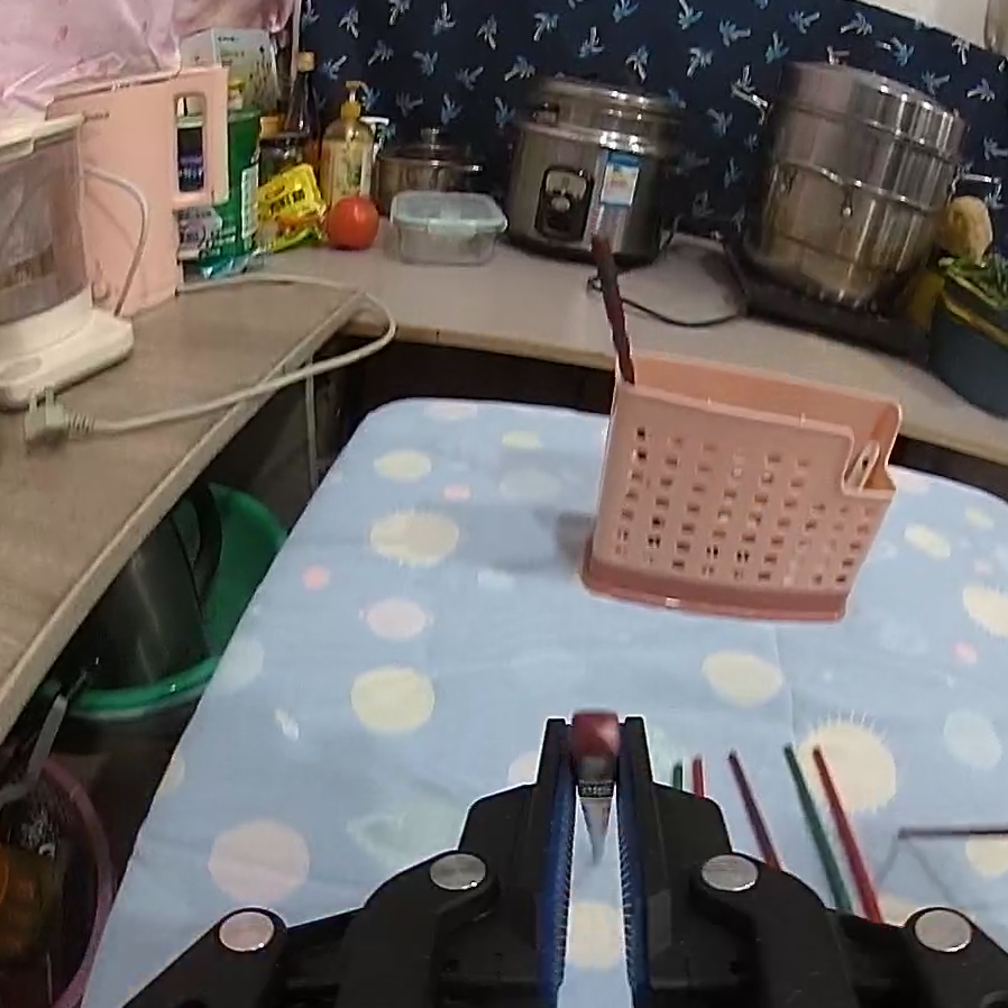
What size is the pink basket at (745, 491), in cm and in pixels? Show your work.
Physical span ≈ 15.7 cm
Opposite edges: (723, 613), (766, 375)
Span in the image = √((766 − 723)² + (613 − 375)²) = 242 px
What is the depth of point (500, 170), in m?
1.06
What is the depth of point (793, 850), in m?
0.32
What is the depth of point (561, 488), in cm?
53.9
